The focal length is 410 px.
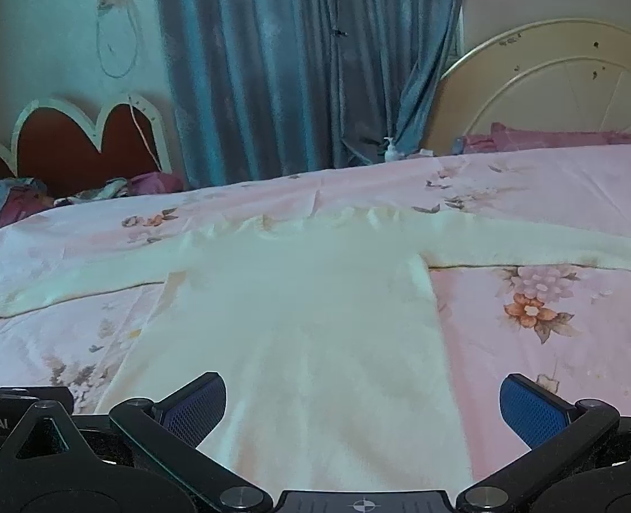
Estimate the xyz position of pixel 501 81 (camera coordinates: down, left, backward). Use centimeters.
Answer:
(-83.5, -84.9, -169.3)

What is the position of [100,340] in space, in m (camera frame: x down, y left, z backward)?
(0.106, 0.288, -0.494)

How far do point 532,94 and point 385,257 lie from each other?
1.67 metres

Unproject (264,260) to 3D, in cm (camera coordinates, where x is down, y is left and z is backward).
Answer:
(0.6, 7.4, -60.7)

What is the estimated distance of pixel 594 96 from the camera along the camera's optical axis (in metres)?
1.65

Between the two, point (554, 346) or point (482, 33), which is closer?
point (554, 346)

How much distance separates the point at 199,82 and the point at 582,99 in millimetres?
1859

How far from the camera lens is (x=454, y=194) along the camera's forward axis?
2.354ft

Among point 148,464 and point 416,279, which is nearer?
point 148,464

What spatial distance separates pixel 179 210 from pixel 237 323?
16.45 inches

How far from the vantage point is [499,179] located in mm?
747

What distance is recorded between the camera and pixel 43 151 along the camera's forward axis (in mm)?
1947

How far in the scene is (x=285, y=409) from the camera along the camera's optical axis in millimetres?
364

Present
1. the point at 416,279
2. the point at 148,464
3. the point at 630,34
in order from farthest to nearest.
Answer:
the point at 630,34 → the point at 416,279 → the point at 148,464

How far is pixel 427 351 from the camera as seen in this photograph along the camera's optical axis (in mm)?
399

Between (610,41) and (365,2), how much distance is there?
1.25m

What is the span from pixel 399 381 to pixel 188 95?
180.7 cm

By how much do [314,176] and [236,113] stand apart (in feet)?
3.77

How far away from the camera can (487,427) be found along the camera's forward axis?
310mm

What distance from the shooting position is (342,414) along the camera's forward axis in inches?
13.71

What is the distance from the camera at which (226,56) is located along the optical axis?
1.71 metres

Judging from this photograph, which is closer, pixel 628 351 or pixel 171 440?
pixel 171 440

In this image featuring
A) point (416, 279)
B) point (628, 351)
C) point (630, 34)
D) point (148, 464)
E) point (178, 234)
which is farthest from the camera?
point (630, 34)
